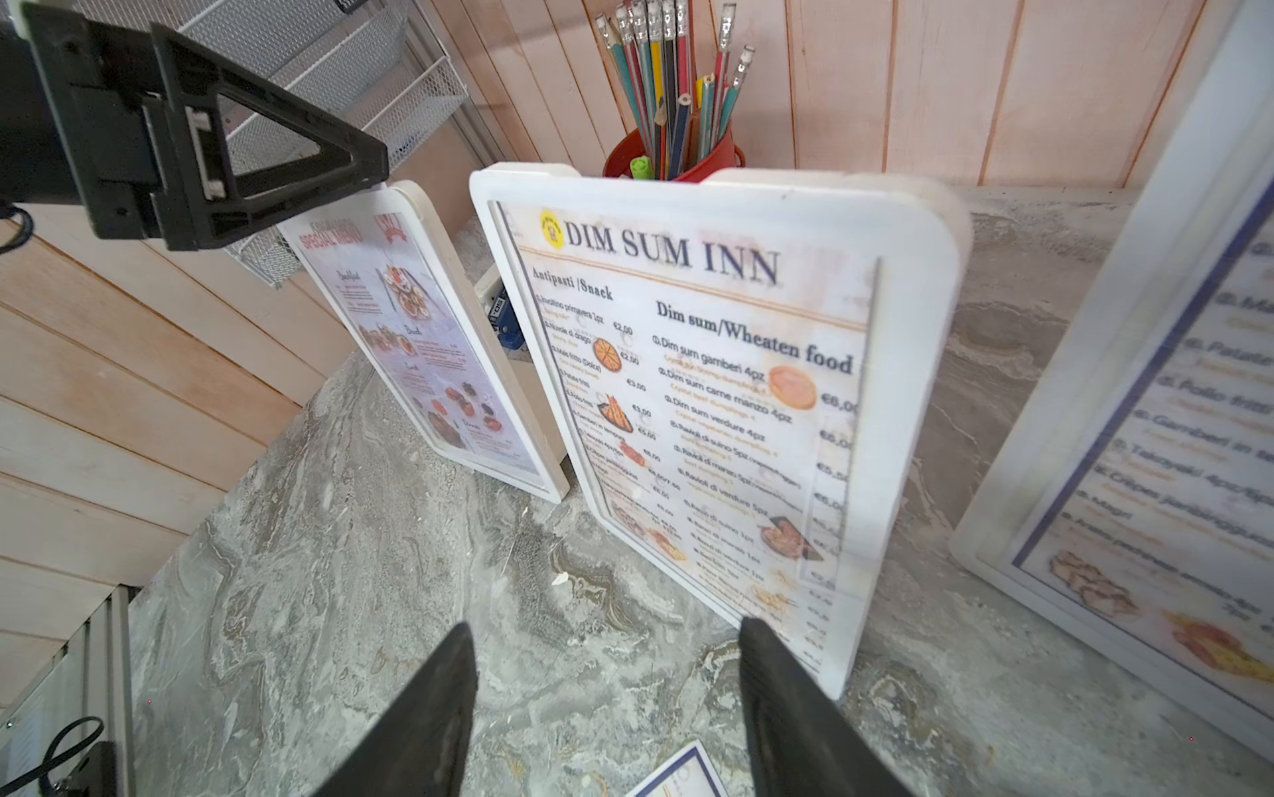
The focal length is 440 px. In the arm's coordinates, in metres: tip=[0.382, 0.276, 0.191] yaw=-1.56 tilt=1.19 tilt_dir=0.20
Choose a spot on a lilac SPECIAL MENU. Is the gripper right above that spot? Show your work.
Lilac SPECIAL MENU: pixel (413, 344)
Where the gripper would land: (762, 726)
Gap right in the picture ≈ -0.170 m
Gap up in the picture ≈ 0.191 m
Picture right, in the arm's axes = (cos(yaw), sin(yaw)) = (cos(-1.56), sin(-1.56)) = (0.011, -1.000)
Picture up, in the arm's axes = (-sin(yaw), cos(yaw)) = (1.000, 0.011)
Move = gap right × picture right + gap up × picture up = -0.170 × (0.011, -1.000) + 0.191 × (1.000, 0.011) = (0.189, 0.172) m
Goal = tip + move = (0.382, 0.276) + (0.189, 0.172) = (0.571, 0.448) m
Length of the move = √(0.189² + 0.172²) = 0.256 m
Lined up (within 0.02 m)? 0.256 ≥ 0.02, so no
